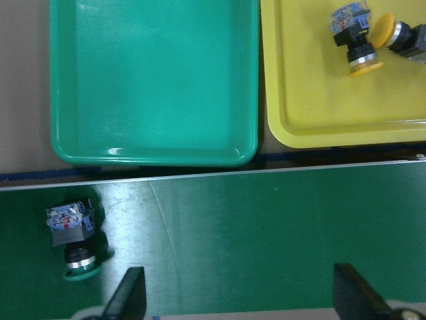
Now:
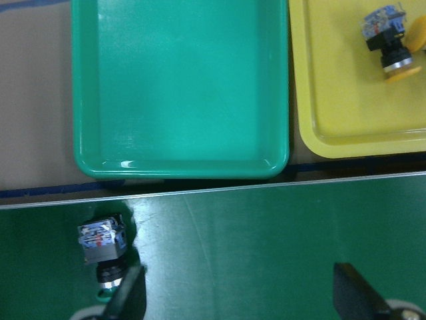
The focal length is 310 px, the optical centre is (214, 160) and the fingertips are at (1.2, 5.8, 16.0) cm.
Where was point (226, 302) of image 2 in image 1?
[189, 283]
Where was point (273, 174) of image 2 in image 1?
[242, 163]
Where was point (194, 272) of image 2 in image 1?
[159, 254]
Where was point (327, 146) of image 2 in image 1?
[294, 136]
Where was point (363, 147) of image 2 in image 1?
[329, 137]
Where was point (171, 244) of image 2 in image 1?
[137, 228]
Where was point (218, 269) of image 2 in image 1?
[182, 252]
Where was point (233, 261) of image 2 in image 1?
[196, 244]
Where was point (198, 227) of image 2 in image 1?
[163, 212]
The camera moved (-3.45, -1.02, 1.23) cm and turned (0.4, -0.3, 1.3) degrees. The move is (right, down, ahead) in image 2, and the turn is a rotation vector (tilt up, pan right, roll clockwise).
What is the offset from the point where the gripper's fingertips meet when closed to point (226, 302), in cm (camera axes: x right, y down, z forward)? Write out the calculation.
In image 1: (189, 283)
Lens distortion: small
Corrected for the turn = (189, 283) rotated by (-0.4, 0.3, -1.3) degrees = (193, 286)
Parallax in x = 193 - 226 = -33 px
Pixels from centre = 193 - 214 = -21 px
Depth = (focal length × move right - pixels from centre × move ahead) / parallax = (310 × (-3.45) - (-21) × 1.23) / (-33) = (-1069.5 - (-25.83)) / (-33) = -1043.67 / (-33) = 31.6 cm
Right of the camera = (x - centre x) × depth / focal length = (226 - 214) × 31.6 / 310 = 1.2 cm
Down from the camera = (y - centre y) × depth / focal length = (302 - 160) × 31.6 / 310 = 14.5 cm
From the fingertips = (right, down, depth) - fingertips = (1.2, 14.5, 31.6) - (1.2, 5.8, 16.0) = (0.0, 8.7, 15.6) cm
Is that point where the fingertips would close? no
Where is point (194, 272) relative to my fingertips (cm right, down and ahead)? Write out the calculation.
In image 1: (159, 254)
Lens distortion: small
Corrected for the turn = (159, 254) rotated by (-0.4, 0.3, -1.3) degrees = (163, 257)
Parallax in x = 163 - 194 = -31 px
Pixels from centre = 163 - 214 = -51 px
Depth = (focal length × move right - pixels from centre × move ahead) / parallax = (310 × (-3.45) - (-51) × 1.23) / (-31) = (-1069.5 - (-62.73)) / (-31) = -1006.77 / (-31) = 32.5 cm
Right of the camera = (x - centre x) × depth / focal length = (194 - 214) × 32.5 / 310 = -2.1 cm
Down from the camera = (y - centre y) × depth / focal length = (272 - 160) × 32.5 / 310 = 11.7 cm
From the fingertips = (right, down, depth) - fingertips = (-2.1, 11.7, 32.5) - (1.2, 5.8, 16.0) = (-3.3, 5.9, 16.5) cm
Is that point where the fingertips would close? no
